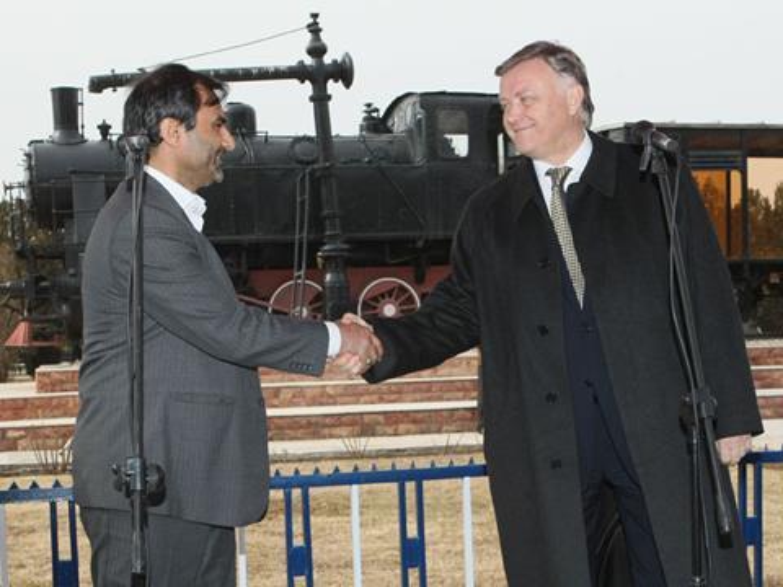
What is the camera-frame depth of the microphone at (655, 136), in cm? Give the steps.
Opposite edges: (633, 127), (680, 150)
True span across the view ~ 13.8 cm
Span in pixels = sqrt((680 - 633)**2 + (150 - 127)**2) = 52 px
Focal length ~ 1170 px
Depth = focal length * true span / span in pixels = 1170 * 13.8 / 52 = 310.5 cm
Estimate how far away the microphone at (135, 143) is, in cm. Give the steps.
Opposite edges: (117, 144), (149, 144)
True span across the view ~ 7.9 cm
Span in pixels = 149 - 117 = 32 px
Depth = focal length * true span / span in pixels = 1170 * 7.9 / 32 = 288.8 cm
